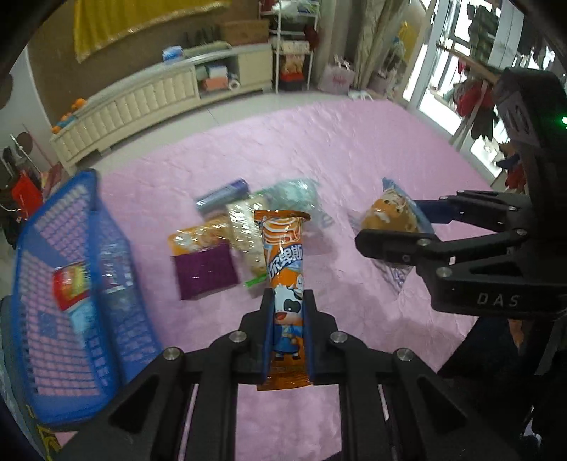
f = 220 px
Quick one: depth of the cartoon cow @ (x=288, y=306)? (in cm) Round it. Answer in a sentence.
Seen from the camera, the cartoon cow @ (x=288, y=306) lies at a depth of 9 centimetres.
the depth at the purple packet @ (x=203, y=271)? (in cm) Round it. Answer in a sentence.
In camera coordinates, the purple packet @ (x=203, y=271) has a depth of 23 centimetres.
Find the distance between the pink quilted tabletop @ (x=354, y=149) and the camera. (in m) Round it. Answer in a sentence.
The pink quilted tabletop @ (x=354, y=149) lies at roughly 0.38 metres from the camera.
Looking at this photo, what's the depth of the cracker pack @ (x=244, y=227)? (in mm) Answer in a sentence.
From the lens, the cracker pack @ (x=244, y=227) is about 258 millimetres away.
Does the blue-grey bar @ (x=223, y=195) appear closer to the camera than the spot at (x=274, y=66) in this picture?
yep
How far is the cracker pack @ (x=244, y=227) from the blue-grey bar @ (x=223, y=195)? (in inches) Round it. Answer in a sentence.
Measured point to point, the cracker pack @ (x=244, y=227) and the blue-grey bar @ (x=223, y=195) are 2 inches apart.
